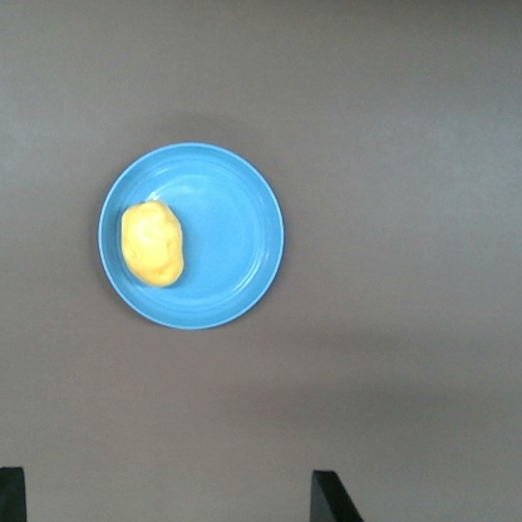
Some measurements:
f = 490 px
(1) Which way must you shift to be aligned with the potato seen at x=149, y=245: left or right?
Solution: Left
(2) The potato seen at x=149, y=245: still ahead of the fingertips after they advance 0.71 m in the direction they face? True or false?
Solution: False
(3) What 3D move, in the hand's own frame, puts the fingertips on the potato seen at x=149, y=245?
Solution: 0.042 m to the left, 0.079 m up and 0.339 m forward
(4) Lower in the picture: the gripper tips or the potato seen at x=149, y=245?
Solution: The gripper tips
